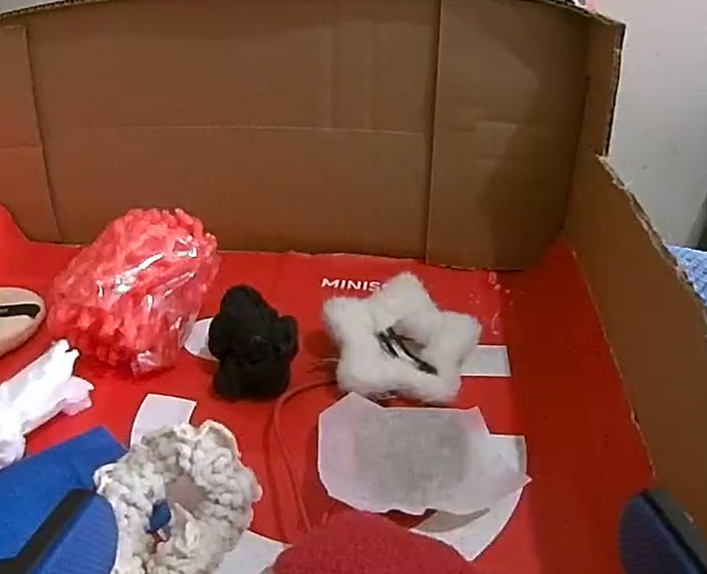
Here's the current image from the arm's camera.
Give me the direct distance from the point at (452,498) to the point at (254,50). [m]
0.208 metres
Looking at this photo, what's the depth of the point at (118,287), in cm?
20.2 centimetres
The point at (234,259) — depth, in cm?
30.8 centimetres
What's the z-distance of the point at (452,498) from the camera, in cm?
17.3 centimetres
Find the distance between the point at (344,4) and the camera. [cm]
24.9 centimetres
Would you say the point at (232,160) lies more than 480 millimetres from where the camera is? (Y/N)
N
